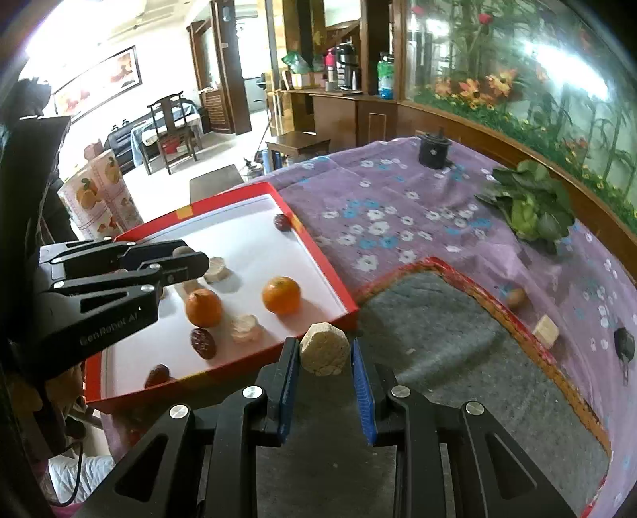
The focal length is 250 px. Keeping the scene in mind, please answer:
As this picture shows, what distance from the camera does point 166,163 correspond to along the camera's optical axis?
2439mm

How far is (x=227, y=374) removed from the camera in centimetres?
16.9

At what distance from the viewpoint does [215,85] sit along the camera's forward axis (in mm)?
2720

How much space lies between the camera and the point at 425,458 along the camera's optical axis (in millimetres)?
47

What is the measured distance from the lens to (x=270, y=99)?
5.705 feet

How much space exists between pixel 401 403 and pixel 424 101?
1.53 metres

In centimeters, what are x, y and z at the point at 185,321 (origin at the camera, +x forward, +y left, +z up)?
(21.3, 13.3, -3.7)

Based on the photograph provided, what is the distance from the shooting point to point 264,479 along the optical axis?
0.432ft

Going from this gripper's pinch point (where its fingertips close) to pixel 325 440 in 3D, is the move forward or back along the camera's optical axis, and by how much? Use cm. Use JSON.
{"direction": "forward", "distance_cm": 2.2}

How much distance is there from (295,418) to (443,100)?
1.49 m

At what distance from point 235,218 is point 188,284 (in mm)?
139

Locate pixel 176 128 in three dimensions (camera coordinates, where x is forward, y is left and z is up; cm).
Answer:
(210.6, 171.6, 183.8)

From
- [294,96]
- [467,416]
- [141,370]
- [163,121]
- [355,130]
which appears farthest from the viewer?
[163,121]

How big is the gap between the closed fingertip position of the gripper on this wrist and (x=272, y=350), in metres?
0.06

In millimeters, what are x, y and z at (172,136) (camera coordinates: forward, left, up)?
(2127, 1770, 1749)

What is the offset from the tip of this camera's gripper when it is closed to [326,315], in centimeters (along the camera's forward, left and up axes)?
(8.8, -0.3, 0.8)

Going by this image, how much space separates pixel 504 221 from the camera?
1.002ft

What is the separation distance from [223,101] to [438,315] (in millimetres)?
4122

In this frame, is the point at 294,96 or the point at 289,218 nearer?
the point at 289,218

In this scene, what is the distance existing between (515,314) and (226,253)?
1.123ft

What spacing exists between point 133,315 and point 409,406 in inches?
4.67

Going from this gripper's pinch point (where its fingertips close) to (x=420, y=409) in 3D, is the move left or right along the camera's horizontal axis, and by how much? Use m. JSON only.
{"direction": "right", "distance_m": 0.031}

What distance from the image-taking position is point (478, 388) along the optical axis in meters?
0.17

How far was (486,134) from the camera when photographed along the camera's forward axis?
823 millimetres

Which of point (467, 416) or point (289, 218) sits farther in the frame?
point (289, 218)

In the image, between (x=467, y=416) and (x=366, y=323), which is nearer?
(x=467, y=416)

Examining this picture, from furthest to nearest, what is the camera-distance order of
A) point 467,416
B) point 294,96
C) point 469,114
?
point 294,96 → point 469,114 → point 467,416
